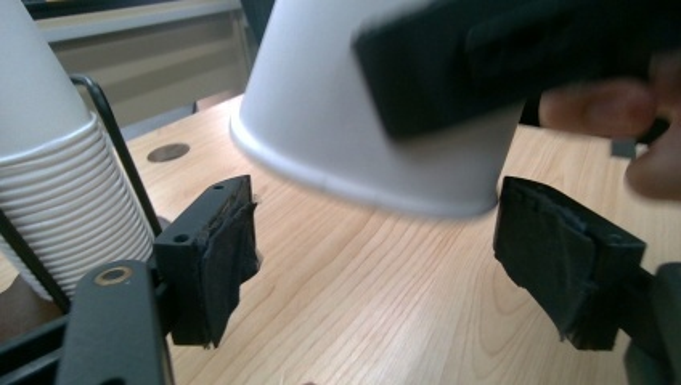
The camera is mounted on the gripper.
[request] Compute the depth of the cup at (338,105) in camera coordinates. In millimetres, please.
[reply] Depth: 77mm.
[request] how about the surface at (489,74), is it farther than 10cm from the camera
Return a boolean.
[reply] false
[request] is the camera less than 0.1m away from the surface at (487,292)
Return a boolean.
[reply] false
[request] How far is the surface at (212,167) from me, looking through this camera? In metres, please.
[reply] It's 0.377m away.
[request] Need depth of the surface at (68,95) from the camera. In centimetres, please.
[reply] Estimated at 18.6cm.
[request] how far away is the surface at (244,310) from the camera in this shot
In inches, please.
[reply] I'd say 8.5in.
